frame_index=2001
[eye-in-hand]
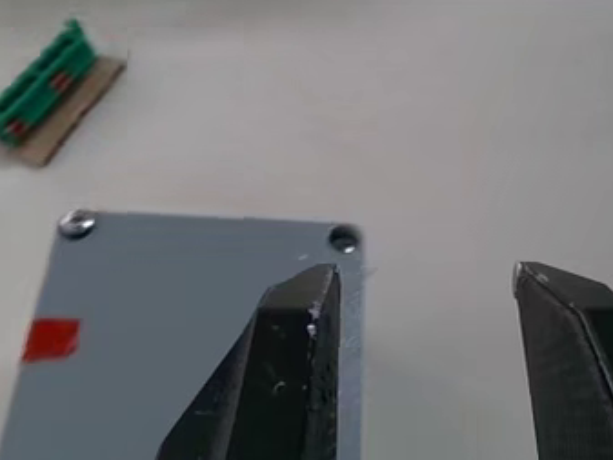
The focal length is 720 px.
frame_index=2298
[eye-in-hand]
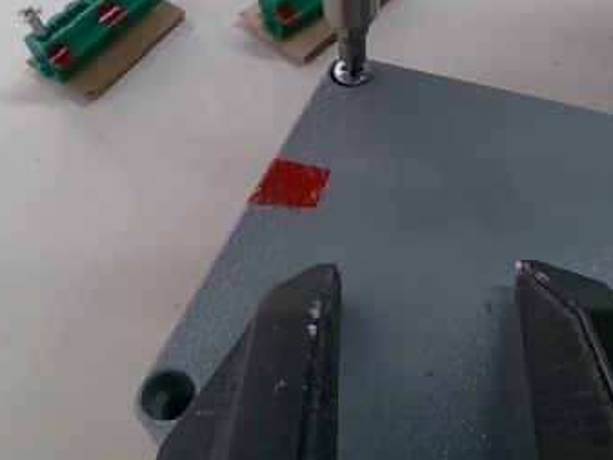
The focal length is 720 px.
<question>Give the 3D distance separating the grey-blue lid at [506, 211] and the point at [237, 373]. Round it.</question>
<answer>6 centimeters or so.</answer>
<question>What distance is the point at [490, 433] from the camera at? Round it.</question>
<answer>Roughly 9 centimeters from the viewpoint.</answer>
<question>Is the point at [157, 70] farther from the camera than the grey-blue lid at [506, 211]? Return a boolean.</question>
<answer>true</answer>
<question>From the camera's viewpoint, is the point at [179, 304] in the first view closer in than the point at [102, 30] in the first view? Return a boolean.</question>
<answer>true</answer>
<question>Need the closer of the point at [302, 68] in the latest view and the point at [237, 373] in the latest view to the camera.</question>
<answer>Closer: the point at [237, 373] in the latest view</answer>
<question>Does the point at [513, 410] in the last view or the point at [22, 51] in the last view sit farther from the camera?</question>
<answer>The point at [22, 51] in the last view is further.</answer>
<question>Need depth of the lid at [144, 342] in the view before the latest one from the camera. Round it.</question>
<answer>15 centimeters.</answer>
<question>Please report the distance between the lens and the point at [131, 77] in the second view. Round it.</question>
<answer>23 centimeters.</answer>
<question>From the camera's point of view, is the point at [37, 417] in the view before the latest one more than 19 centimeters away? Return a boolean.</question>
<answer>false</answer>
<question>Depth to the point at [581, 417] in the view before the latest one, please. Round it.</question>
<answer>About 7 centimeters from the camera.</answer>
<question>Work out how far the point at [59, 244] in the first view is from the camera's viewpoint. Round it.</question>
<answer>17 centimeters or so.</answer>
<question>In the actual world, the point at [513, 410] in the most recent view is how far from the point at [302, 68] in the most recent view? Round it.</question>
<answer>Estimated: 15 centimeters.</answer>
